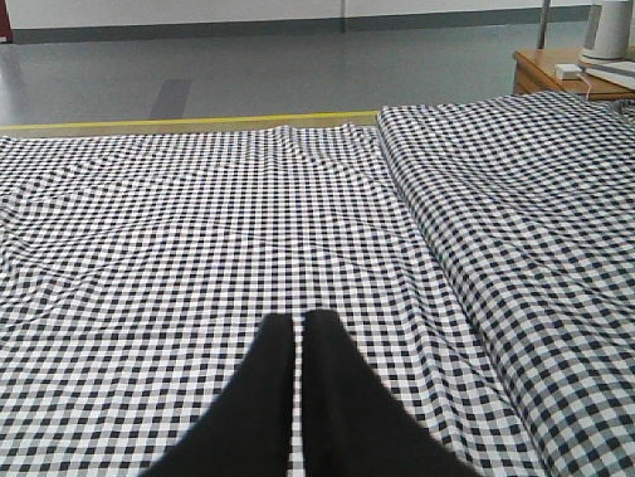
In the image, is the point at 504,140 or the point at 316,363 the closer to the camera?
the point at 316,363

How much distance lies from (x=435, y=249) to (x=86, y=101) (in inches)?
109.97

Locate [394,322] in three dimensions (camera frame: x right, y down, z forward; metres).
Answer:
(0.101, 0.111, 0.833)

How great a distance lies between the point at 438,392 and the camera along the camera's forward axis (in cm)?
71.3

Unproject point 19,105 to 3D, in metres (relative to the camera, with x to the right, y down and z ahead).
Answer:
(-1.574, -0.704, 3.213)

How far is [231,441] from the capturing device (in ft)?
0.248

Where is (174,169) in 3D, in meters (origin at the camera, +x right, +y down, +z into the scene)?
(-0.296, -0.143, 1.269)

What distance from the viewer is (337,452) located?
0.073 m

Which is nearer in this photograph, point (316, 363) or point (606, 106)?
point (316, 363)

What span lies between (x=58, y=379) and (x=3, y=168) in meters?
0.735

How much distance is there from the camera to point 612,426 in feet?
1.907

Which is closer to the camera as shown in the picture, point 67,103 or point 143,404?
point 143,404

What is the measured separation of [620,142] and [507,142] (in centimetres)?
18.9

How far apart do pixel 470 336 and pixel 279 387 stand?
746 millimetres

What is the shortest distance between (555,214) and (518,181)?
0.431 ft

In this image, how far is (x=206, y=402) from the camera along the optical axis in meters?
0.710

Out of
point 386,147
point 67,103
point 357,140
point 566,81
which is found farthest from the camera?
point 67,103

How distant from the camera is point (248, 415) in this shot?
81mm

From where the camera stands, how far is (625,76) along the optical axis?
1.680 m

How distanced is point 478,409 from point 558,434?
10.2cm

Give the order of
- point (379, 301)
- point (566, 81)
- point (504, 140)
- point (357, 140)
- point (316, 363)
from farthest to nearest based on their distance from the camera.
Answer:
point (566, 81), point (357, 140), point (504, 140), point (379, 301), point (316, 363)

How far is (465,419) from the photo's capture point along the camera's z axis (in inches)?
27.13

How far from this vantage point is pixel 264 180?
1217mm
